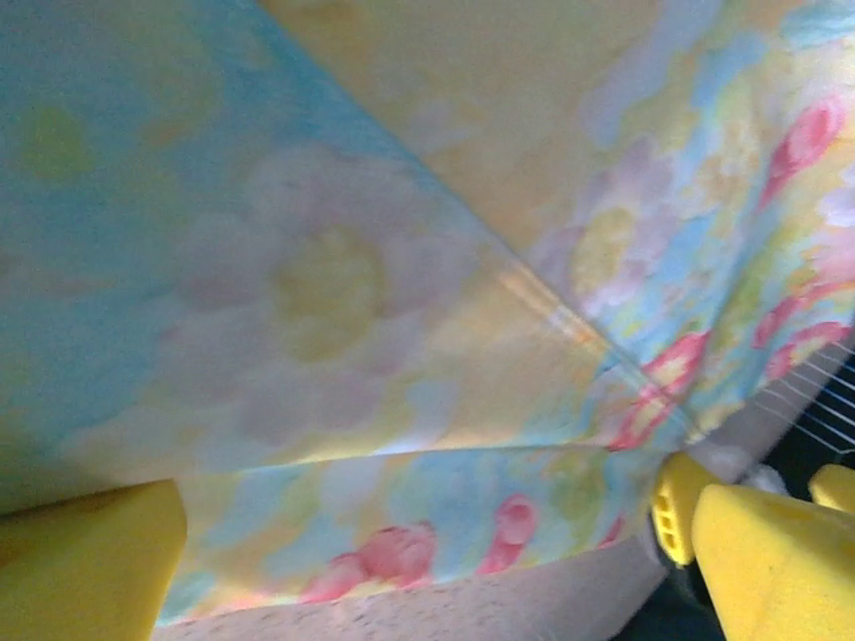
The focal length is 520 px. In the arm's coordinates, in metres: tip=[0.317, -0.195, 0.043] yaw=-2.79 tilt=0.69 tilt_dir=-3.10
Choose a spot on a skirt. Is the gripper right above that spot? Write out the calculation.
Skirt: pixel (335, 267)
Spot straight below the gripper: (347, 409)
Error right in the image ≈ 0.004 m
Error up in the image ≈ 0.034 m
Image right, in the arm's axes = (cos(yaw), sin(yaw)) = (cos(-2.79), sin(-2.79)) = (-0.939, -0.344)
Image up, in the arm's axes = (-sin(yaw), cos(yaw)) = (0.344, -0.939)
Move = error right × image right + error up × image up = 0.004 × (-0.939, -0.344) + 0.034 × (0.344, -0.939) = (0.008, -0.033) m
Goal = tip + move = (0.317, -0.195) + (0.008, -0.033) = (0.325, -0.228) m
Length of the move = √(0.008² + (-0.033)²) = 0.034 m
Lined up (within 0.02 m)? 0.034 ≥ 0.02, so no
